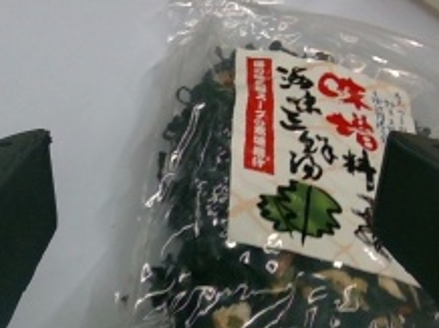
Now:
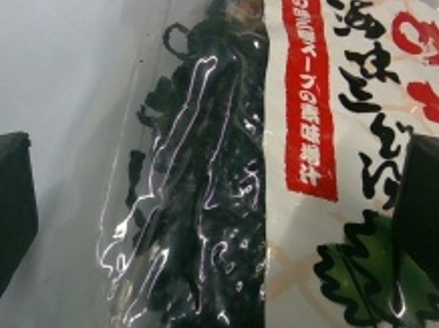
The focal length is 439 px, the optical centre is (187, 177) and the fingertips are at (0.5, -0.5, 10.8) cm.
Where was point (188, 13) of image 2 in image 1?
[190, 80]
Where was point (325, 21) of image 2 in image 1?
[274, 80]
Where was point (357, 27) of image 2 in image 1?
[295, 83]
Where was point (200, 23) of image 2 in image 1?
[197, 85]
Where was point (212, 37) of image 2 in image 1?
[203, 92]
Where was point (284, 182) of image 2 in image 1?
[242, 164]
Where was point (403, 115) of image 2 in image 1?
[322, 131]
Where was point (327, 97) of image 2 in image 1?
[271, 122]
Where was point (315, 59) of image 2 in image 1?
[265, 102]
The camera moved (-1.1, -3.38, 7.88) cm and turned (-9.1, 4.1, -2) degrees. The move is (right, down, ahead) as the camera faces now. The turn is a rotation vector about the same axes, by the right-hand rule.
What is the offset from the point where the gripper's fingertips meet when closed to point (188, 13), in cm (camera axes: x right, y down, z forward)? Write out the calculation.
Same point in image 1: (190, 80)
Lens distortion: small
With the camera's turn undone = (190, 80) rotated by (9.1, -4.1, 2) degrees = (163, 3)
Shift in x = 163 − 188 = -25 px
Pixels from centre = 163 − 187 = -24 px
Depth = (focal length × move right − pixels from centre × move ahead) ÷ shift = (439 × (-1.1) − (-24) × 7.88) ÷ (-25) = (-482.9 − (-189.12)) ÷ (-25) = -293.78 ÷ (-25) = 11.8 cm
Right of the camera = (x − centre x) × depth ÷ focal length = (188 − 187) × 11.8 ÷ 439 = 0.0 cm
Down from the camera = (y − centre y) × depth ÷ focal length = (13 − 177) × 11.8 ÷ 439 = -4.4 cm
From the fingertips = (right, down, depth) − fingertips = (0.0, -4.4, 11.8) − (0.5, -0.5, 10.8) = (-0.5, -3.9, 1.0) cm
Is that point where the fingertips would close? no
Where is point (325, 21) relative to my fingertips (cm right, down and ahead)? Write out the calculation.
Same point in image 1: (274, 80)
Lens distortion: small
With the camera's turn undone = (274, 80) rotated by (9.1, -4.1, 2) degrees = (250, 8)
Shift in x = 250 − 325 = -75 px
Pixels from centre = 250 − 187 = 63 px
Depth = (focal length × move right − pixels from centre × move ahead) ÷ shift = (439 × (-1.1) − 63 × 7.88) ÷ (-75) = (-482.9 − 496.44) ÷ (-75) = -979.34 ÷ (-75) = 13.1 cm
Right of the camera = (x − centre x) × depth ÷ focal length = (325 − 187) × 13.1 ÷ 439 = 4.1 cm
Down from the camera = (y − centre y) × depth ÷ focal length = (21 − 177) × 13.1 ÷ 439 = -4.7 cm
From the fingertips = (right, down, depth) − fingertips = (4.1, -4.7, 13.1) − (0.5, -0.5, 10.8) = (3.6, -4.2, 2.3) cm
Is that point where the fingertips would close? no
